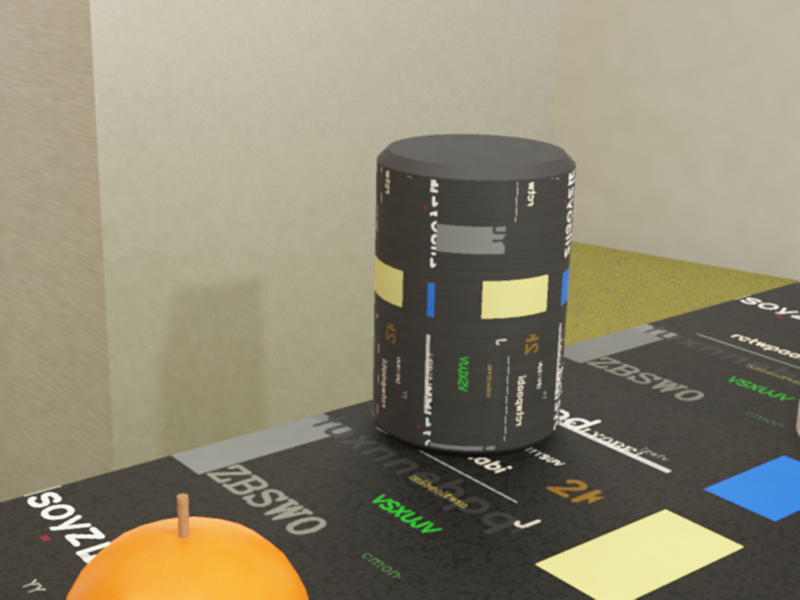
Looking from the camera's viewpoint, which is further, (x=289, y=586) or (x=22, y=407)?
(x=22, y=407)

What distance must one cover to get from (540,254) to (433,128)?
82.0cm

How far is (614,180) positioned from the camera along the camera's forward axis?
3093 millimetres

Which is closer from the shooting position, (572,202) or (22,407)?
(572,202)

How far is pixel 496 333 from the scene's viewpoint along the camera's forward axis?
440 millimetres

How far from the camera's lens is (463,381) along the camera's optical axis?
1.459ft

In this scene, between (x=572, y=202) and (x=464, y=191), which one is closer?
(x=464, y=191)

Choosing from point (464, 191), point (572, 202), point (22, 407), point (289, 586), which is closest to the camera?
point (289, 586)

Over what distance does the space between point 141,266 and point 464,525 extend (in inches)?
28.24

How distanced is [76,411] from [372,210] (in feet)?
1.127

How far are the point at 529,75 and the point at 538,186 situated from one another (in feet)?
2.972

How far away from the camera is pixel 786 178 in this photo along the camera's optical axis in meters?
2.852

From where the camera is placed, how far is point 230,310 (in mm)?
1143

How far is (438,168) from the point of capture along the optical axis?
1.402 ft

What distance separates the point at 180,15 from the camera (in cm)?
103.7

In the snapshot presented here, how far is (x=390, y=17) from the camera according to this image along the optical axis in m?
1.175

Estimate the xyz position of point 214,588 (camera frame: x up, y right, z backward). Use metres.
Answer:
(-0.063, -0.041, -0.270)

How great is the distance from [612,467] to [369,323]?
809 mm

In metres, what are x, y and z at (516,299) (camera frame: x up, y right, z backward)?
(0.000, 0.041, -0.438)

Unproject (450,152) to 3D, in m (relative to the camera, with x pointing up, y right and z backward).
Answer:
(0.054, 0.018, -0.449)

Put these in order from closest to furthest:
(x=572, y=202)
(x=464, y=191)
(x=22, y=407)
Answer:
(x=464, y=191)
(x=572, y=202)
(x=22, y=407)

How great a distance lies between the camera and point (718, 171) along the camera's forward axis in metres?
2.938

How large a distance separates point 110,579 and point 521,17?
108.5 centimetres
